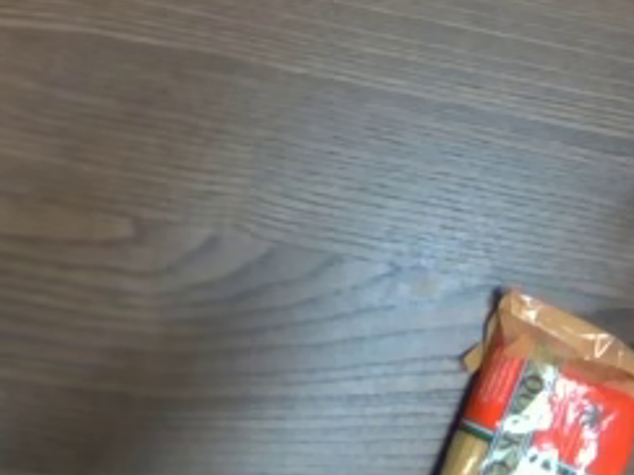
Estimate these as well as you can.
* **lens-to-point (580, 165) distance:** 453 mm
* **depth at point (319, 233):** 439 mm
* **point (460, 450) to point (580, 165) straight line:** 166 mm
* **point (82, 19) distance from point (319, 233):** 160 mm
